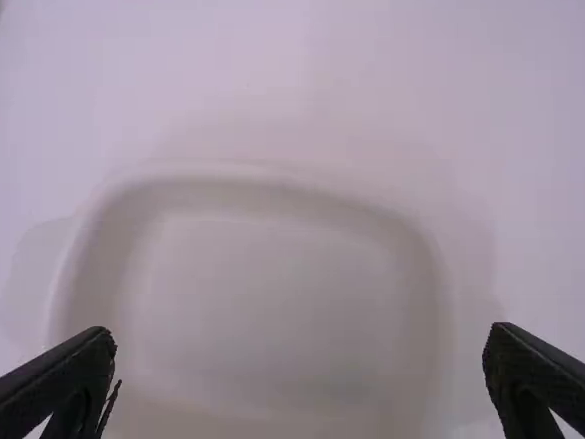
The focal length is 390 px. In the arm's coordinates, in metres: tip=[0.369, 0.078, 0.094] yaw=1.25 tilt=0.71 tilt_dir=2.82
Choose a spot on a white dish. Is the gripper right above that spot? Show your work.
White dish: at (265, 301)
Where the gripper would land: (303, 325)
Gap right in the picture ~ -0.021 m
Gap up in the picture ~ 0.013 m
Picture right, in the arm's axes = (cos(yaw), sin(yaw)) = (cos(1.25), sin(1.25)) = (0.315, 0.949)
Picture up, in the arm's axes = (-sin(yaw), cos(yaw)) = (-0.949, 0.315)
Move = gap right * picture right + gap up * picture up = -0.021 * (0.315, 0.949) + 0.013 * (-0.949, 0.315) = (-0.019, -0.016) m
Goal = tip + move = (0.369, 0.078) + (-0.019, -0.016) = (0.350, 0.062) m
Length of the move = sqrt((-0.019)**2 + (-0.016)**2) = 0.025 m
Lined up (within 0.02 m)? 0.025 >= 0.02, so no
